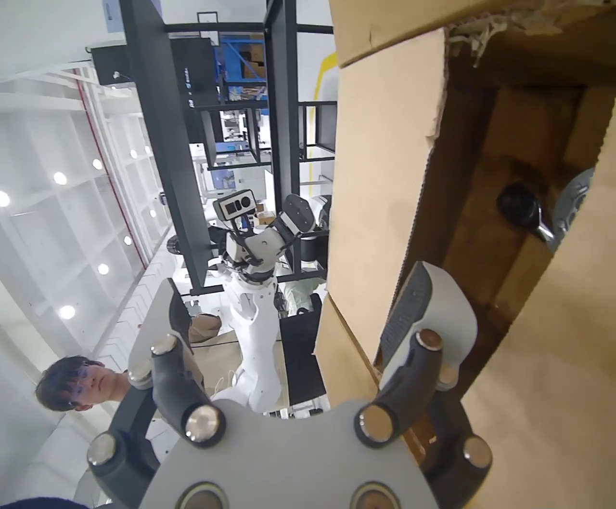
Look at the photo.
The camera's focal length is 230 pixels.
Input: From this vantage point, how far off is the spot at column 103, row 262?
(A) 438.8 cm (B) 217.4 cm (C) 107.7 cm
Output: A
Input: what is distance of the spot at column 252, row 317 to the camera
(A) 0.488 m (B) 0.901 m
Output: A
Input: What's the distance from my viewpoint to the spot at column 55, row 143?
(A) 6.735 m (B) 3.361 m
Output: B
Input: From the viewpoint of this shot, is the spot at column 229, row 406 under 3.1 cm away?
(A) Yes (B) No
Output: B
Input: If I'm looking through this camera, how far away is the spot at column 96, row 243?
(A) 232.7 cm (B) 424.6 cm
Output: B
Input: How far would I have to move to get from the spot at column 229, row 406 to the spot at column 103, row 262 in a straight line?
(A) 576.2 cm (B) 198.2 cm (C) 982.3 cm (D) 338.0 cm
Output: A
